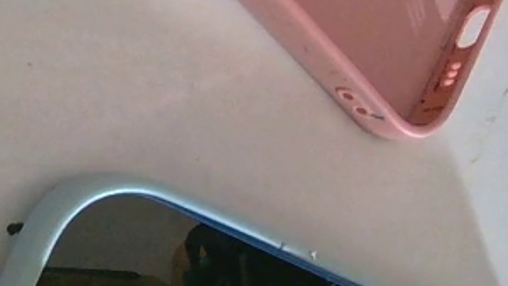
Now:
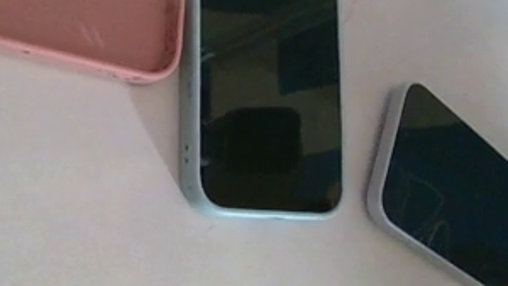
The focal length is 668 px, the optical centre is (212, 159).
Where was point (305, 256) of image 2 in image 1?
out of view
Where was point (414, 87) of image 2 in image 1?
out of view
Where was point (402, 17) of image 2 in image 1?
out of view
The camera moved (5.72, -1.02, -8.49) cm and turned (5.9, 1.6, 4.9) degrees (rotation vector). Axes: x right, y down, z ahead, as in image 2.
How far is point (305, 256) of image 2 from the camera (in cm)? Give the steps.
Match in image 1: out of view, so can't triangulate
Depth: about 26.7 cm
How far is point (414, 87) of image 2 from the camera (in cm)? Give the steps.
Match in image 1: out of view, so can't triangulate
Depth: about 30.6 cm
